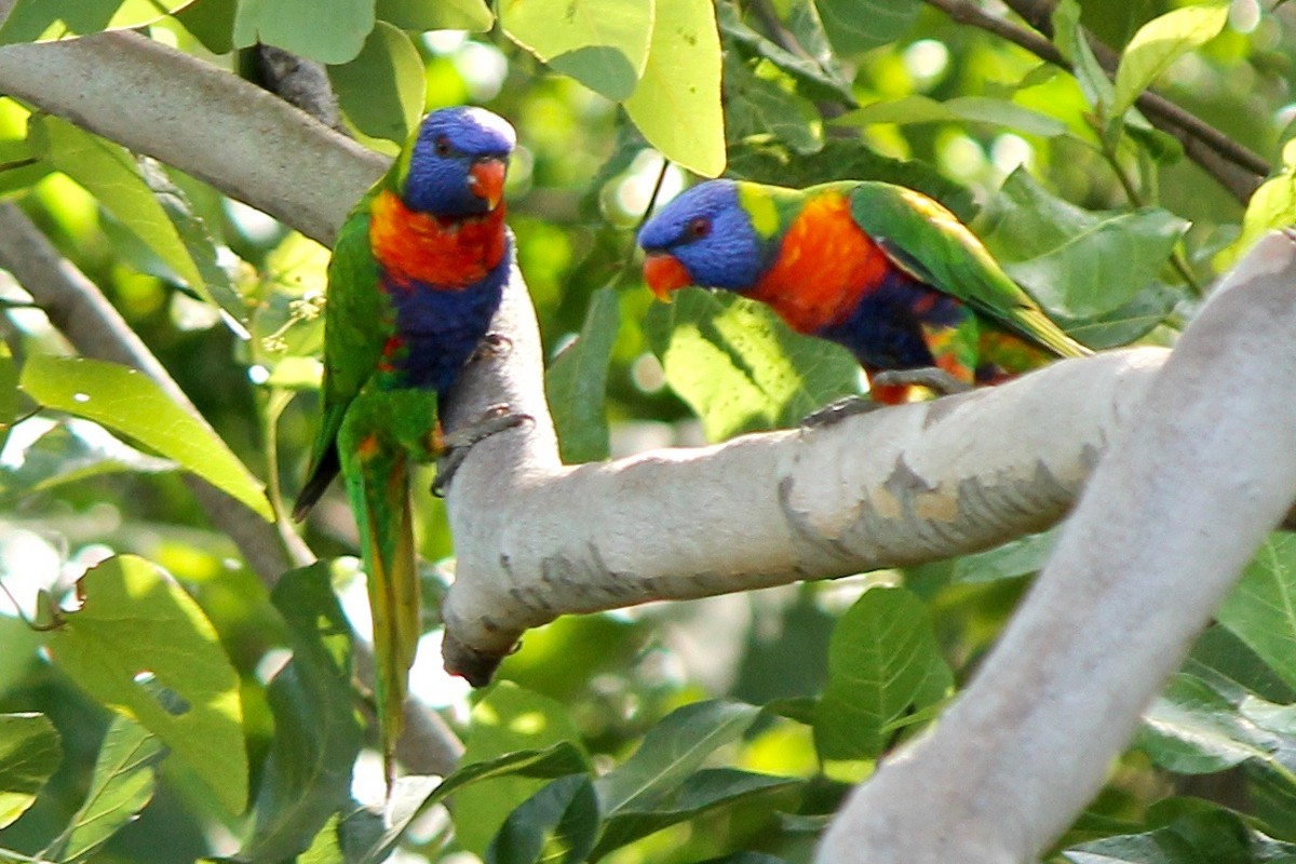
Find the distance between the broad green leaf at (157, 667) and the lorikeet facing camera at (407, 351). 8.1 inches
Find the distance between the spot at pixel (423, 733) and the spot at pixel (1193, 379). 19.2 inches
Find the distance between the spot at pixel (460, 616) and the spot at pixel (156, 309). 21.3 inches
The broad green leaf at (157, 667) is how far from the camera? 33.1 inches
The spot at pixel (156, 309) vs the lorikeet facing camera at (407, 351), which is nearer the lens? the lorikeet facing camera at (407, 351)
